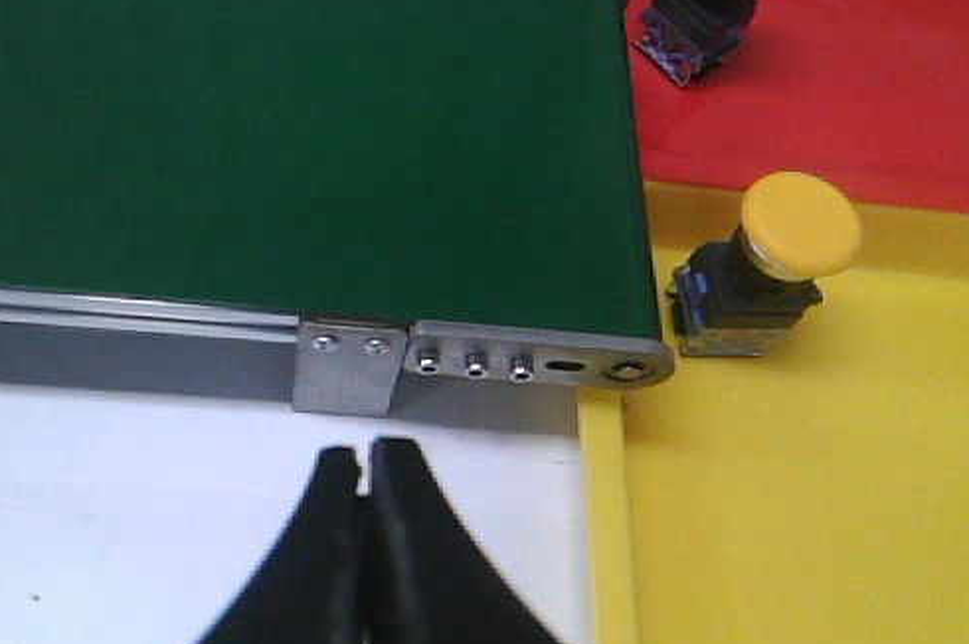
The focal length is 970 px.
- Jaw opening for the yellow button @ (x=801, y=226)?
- 0.037 metres, roughly.
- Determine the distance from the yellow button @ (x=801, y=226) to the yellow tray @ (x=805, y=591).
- roughly 0.121 metres
